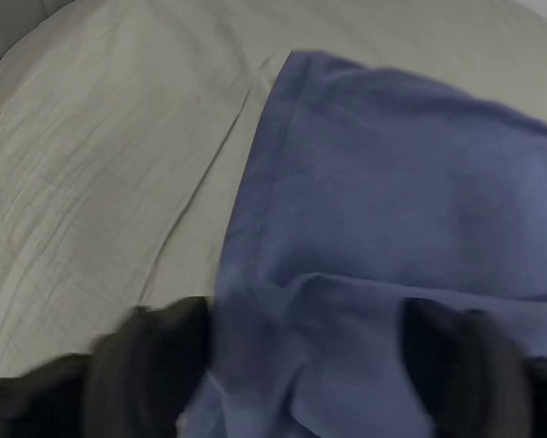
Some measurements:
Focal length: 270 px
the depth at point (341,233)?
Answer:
6 inches
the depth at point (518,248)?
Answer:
6 inches
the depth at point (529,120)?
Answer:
8 inches
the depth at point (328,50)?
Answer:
9 inches
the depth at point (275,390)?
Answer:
5 inches
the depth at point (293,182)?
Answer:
7 inches
